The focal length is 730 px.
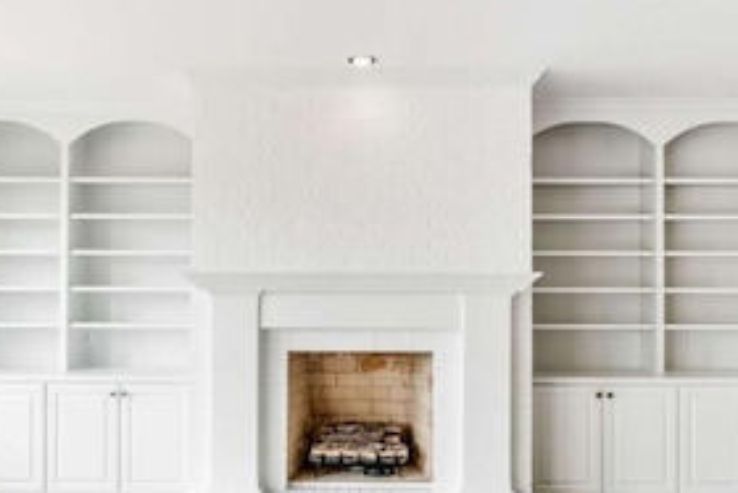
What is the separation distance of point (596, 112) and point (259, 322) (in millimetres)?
2581

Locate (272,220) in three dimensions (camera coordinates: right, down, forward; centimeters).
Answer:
(-55, -14, 422)

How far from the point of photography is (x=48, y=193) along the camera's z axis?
5077 millimetres

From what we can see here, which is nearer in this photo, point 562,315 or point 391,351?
point 391,351

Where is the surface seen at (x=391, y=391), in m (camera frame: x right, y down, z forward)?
(0.14, 0.95, 4.73)

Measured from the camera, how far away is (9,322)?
4892mm

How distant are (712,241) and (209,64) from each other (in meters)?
3.56

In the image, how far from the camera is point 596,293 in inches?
200

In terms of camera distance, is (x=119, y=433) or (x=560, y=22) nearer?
(x=560, y=22)

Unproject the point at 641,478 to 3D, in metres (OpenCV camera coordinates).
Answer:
(1.70, 1.45, 4.53)

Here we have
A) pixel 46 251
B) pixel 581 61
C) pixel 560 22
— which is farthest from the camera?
pixel 46 251

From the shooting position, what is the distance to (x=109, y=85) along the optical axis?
4.57m

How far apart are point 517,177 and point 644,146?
1.40 metres

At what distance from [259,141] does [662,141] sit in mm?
2638

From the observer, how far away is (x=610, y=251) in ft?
16.2

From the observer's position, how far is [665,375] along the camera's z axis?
4694 millimetres

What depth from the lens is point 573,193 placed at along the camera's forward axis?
511cm

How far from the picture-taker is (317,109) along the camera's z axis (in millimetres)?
4240

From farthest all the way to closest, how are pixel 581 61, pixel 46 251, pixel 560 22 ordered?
1. pixel 46 251
2. pixel 581 61
3. pixel 560 22

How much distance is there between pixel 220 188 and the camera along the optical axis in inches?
167

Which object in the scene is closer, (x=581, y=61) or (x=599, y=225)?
(x=581, y=61)

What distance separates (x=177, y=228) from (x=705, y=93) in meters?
3.55

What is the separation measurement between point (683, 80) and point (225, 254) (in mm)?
2874
